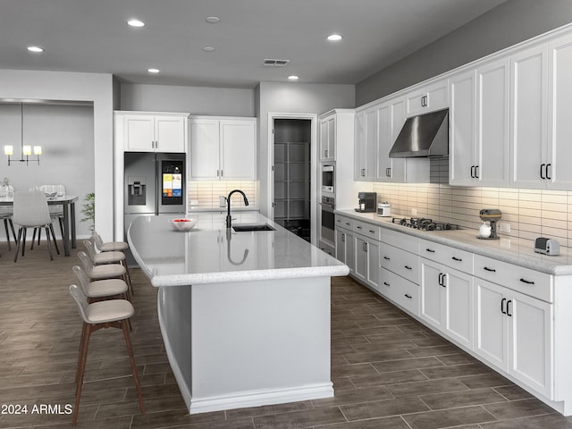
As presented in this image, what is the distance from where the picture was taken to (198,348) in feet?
8.91

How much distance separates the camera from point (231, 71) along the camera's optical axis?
6.60 m

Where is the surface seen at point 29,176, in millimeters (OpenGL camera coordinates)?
(-5108, 755, -9305)

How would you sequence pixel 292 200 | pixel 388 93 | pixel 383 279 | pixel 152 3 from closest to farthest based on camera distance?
1. pixel 152 3
2. pixel 383 279
3. pixel 388 93
4. pixel 292 200

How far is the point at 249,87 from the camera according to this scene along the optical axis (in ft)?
25.2

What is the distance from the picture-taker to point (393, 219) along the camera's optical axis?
5227 mm

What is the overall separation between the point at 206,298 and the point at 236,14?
288 cm

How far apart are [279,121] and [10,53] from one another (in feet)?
14.3

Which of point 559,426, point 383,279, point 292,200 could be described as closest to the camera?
point 559,426

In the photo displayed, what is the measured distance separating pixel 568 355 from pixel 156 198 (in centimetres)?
559

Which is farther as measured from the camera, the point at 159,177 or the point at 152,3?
the point at 159,177

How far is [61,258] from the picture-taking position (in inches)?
300

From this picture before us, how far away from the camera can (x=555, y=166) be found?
3041mm

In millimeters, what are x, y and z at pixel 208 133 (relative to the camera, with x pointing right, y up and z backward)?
(-1211, 1267, -7332)

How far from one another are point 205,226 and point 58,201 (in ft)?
14.0

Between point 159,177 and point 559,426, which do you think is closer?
point 559,426

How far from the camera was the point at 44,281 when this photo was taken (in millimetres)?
6059

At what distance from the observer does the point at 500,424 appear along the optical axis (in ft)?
8.60

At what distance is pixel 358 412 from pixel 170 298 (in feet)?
5.20

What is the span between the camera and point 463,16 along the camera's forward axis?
4391mm

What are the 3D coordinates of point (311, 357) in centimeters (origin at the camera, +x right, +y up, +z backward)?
(16, -88, -290)

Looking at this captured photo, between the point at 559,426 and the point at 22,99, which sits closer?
the point at 559,426

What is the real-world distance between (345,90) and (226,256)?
17.4 feet
